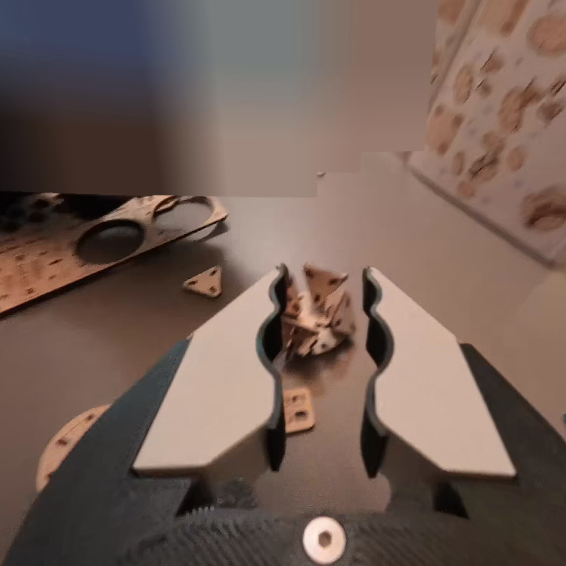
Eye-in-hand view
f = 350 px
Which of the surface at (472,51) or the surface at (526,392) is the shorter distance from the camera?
The surface at (526,392)

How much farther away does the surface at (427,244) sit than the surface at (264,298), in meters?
0.178 m

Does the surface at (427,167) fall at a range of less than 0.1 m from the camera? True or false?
False

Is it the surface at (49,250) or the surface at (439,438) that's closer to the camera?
The surface at (439,438)

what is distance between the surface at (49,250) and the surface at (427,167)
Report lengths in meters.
0.344 m

